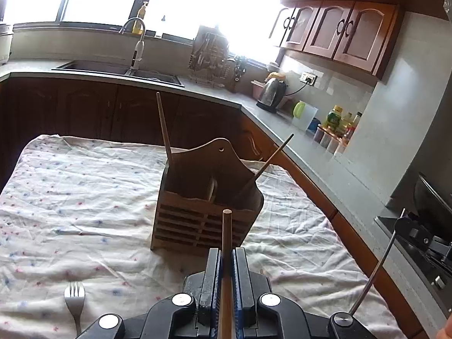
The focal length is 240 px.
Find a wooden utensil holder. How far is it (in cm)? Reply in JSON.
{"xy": [187, 222], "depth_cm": 34.1}
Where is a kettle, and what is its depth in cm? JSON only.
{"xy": [274, 88], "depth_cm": 138.6}
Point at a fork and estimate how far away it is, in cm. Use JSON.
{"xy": [74, 291], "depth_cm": 24.7}
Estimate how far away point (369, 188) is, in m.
0.881
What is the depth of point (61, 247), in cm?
29.6
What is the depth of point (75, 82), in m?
0.968
